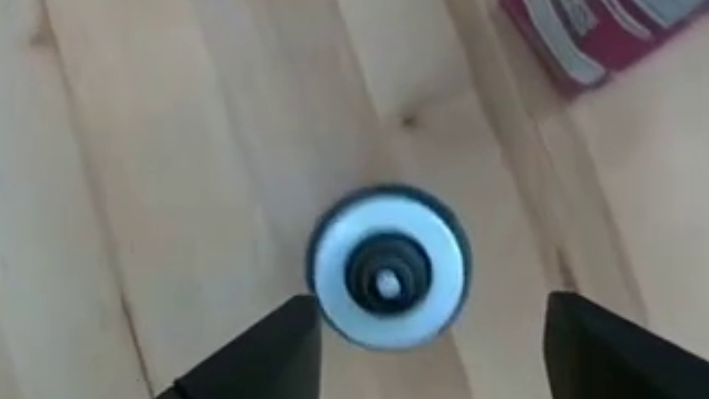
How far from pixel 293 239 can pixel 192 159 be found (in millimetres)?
40

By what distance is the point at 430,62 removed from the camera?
0.734ft

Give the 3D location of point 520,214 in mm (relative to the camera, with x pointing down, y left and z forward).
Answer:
(5, -52, 220)

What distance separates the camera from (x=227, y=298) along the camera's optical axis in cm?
22.4

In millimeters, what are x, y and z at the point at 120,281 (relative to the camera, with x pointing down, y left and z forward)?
(25, 73, 226)

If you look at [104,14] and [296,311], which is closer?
[296,311]

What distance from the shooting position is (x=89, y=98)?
22.9cm

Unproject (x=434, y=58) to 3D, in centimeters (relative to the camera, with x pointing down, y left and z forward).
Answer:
(-4.4, -2.5, 22.4)

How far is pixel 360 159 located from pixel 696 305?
0.372ft

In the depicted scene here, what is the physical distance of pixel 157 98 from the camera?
8.97 inches

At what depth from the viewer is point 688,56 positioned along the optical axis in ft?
0.720

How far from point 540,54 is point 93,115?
13.9cm

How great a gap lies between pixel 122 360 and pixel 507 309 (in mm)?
121

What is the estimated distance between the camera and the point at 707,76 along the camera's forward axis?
21.9 cm

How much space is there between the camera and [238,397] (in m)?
0.072

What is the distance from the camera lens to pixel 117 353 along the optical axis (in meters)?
0.226

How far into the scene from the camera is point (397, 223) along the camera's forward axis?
12.8 centimetres

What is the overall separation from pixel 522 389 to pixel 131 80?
6.11 inches
